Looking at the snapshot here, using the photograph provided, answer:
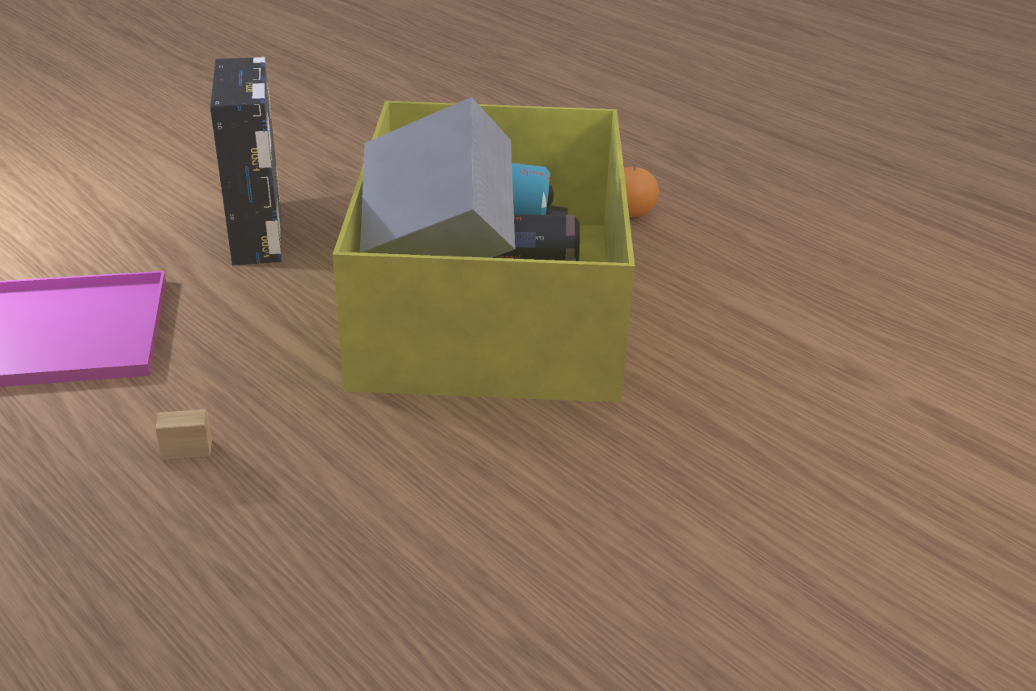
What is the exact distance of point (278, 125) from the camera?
1.758m

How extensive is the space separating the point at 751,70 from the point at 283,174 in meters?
0.914

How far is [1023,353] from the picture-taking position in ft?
4.192

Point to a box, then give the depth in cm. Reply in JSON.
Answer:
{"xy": [247, 159], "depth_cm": 131.8}

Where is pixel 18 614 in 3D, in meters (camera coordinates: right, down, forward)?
(-0.418, 0.225, 0.916)

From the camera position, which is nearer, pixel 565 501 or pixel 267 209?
pixel 565 501

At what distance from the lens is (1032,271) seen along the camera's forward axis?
1.438m

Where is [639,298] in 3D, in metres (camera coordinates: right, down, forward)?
(0.151, -0.059, 1.356)

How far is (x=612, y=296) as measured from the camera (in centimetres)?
110.4

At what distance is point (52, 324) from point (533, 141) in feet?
2.079

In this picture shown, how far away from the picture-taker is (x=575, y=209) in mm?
1491

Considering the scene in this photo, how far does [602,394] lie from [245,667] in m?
0.475

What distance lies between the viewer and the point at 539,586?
95.8 cm

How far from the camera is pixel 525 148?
1.442 meters

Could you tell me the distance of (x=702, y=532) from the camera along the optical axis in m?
1.019

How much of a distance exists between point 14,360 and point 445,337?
1.592 ft

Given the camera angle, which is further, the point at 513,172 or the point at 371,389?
the point at 513,172

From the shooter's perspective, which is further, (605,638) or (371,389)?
(371,389)
